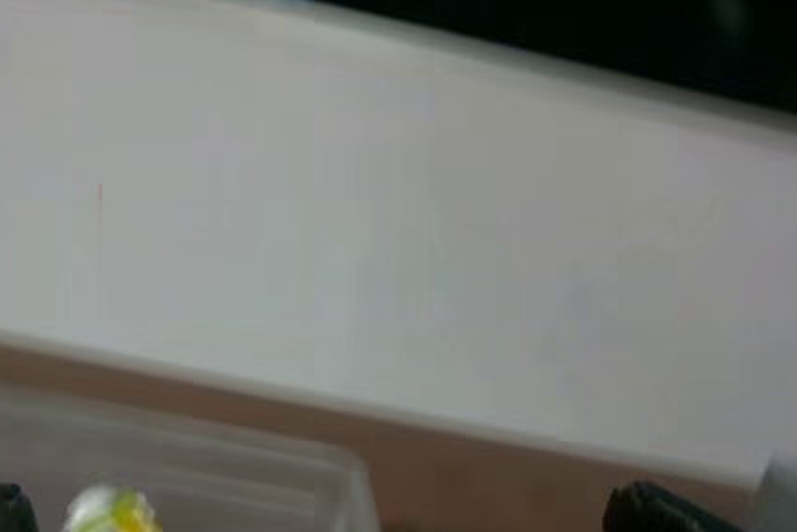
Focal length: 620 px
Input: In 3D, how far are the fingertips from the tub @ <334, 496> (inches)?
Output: 11 inches
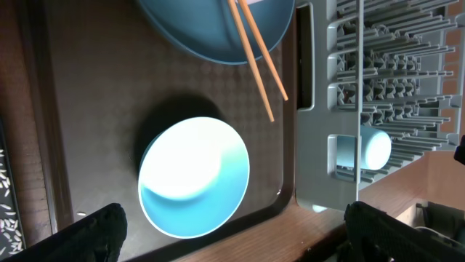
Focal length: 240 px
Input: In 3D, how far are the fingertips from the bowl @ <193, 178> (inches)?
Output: 7 inches
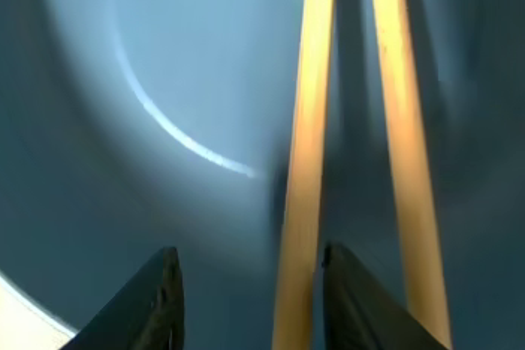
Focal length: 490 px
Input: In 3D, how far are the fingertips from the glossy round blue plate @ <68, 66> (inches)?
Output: 3 inches
